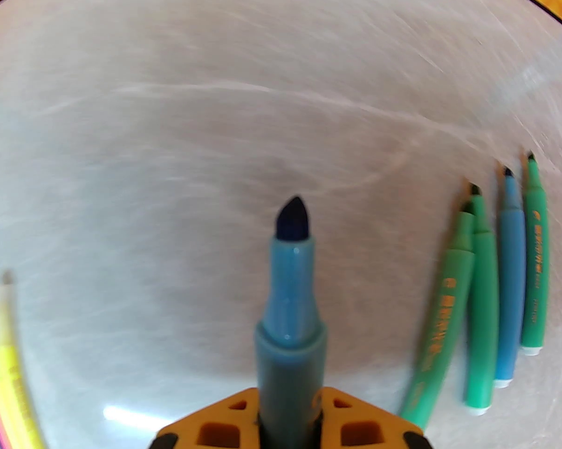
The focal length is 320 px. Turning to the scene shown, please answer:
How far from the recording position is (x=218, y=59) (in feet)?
0.487

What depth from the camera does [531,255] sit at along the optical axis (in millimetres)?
134

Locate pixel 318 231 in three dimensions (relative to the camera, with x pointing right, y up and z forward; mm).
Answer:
(16, -3, 137)

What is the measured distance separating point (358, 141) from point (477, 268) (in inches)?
3.34

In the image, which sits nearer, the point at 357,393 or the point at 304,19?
the point at 357,393

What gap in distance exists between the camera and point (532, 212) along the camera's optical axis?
13.5 centimetres

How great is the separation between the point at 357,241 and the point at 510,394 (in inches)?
5.72

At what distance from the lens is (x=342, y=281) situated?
0.134m

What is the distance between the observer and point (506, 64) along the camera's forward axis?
0.162m

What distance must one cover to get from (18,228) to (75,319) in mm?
68

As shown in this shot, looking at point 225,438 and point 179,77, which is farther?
point 179,77

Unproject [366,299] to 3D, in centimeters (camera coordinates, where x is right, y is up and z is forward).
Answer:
(3.8, -3.3, 13.4)

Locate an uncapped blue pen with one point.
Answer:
[291, 283]

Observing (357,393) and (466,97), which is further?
(466,97)

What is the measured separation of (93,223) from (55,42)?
0.159m

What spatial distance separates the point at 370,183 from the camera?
0.141 meters

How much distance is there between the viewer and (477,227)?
0.130 metres

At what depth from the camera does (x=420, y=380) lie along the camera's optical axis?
120 mm
